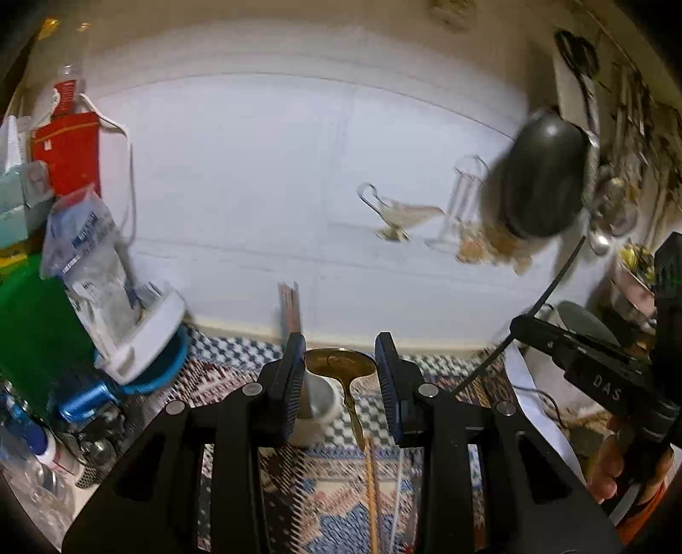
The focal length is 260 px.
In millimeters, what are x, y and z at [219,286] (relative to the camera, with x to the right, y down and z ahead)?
(-211, 20, 420)

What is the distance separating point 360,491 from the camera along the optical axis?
0.276 m

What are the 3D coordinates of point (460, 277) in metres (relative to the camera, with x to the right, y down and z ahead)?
(0.214, 0.004, 0.438)

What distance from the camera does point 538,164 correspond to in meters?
0.257

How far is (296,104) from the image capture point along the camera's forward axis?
0.282m

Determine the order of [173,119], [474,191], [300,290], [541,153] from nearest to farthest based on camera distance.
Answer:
[541,153] < [173,119] < [474,191] < [300,290]

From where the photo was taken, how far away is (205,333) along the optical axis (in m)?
0.445

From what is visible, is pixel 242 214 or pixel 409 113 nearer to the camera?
pixel 409 113

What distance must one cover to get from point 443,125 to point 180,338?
21.05 inches

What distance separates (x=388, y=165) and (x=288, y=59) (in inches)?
7.98

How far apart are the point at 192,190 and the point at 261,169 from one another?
11.3 centimetres

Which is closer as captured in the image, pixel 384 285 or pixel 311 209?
pixel 311 209

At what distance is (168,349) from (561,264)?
81.1cm

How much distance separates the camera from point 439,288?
0.448 m

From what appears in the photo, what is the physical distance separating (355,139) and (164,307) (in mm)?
342

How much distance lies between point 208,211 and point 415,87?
34.4cm

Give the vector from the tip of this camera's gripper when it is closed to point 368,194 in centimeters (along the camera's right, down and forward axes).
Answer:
(3.7, -14.8, 22.4)

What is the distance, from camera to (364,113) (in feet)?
0.966

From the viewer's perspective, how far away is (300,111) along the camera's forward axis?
0.944ft

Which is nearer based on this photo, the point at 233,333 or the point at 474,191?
the point at 474,191

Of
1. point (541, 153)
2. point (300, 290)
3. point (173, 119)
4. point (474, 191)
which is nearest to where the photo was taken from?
point (541, 153)

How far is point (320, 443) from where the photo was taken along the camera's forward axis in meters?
0.339

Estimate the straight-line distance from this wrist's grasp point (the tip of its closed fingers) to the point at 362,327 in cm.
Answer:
36.1

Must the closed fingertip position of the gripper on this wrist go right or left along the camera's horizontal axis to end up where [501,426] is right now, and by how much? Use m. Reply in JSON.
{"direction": "right", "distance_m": 0.049}

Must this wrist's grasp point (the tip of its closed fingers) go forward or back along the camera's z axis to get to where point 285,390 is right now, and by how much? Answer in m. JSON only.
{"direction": "back", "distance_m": 0.050}

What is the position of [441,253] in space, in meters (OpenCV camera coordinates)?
(0.165, -0.035, 0.412)

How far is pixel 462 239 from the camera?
0.399 m
